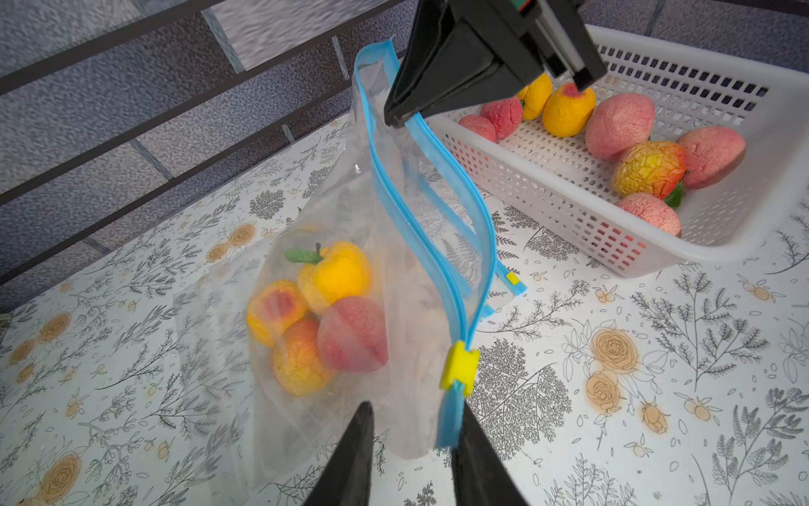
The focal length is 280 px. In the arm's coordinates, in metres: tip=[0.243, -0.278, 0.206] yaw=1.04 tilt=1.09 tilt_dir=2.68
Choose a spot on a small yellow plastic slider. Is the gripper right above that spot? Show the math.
Small yellow plastic slider: at (453, 366)
Spot straight below the gripper: (440, 446)
Error right in the image: about 0.016 m
Error up in the image: about 0.009 m
Image right, in the arm's axes = (cos(yaw), sin(yaw)) = (cos(1.04), sin(1.04)) = (0.506, 0.862)
Image up, in the arm's axes = (-sin(yaw), cos(yaw)) = (-0.862, 0.506)
Move = error right * image right + error up * image up = 0.016 * (0.506, 0.862) + 0.009 * (-0.862, 0.506) = (0.000, 0.018) m
New position = tip + move = (0.243, -0.278) + (0.000, 0.018) = (0.243, -0.260) m
Distance to move = sqrt(0.000^2 + 0.018^2) = 0.018 m
Lined up (within 0.02 m)? 0.018 < 0.02, so yes
